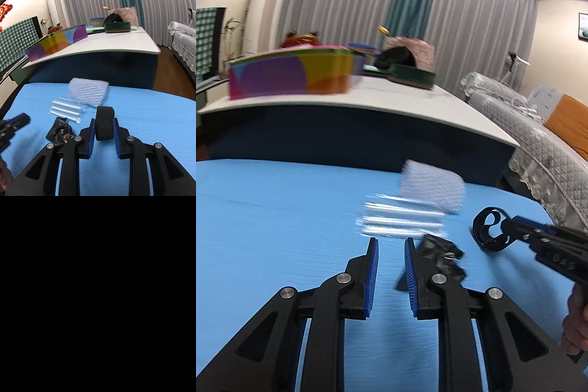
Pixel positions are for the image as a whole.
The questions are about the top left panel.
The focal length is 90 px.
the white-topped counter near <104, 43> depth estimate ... 20.6 cm.
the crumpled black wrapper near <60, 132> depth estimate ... 15.0 cm.
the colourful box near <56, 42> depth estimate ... 25.1 cm.
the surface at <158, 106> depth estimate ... 16.2 cm.
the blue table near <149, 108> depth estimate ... 16.4 cm.
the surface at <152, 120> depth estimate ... 14.6 cm.
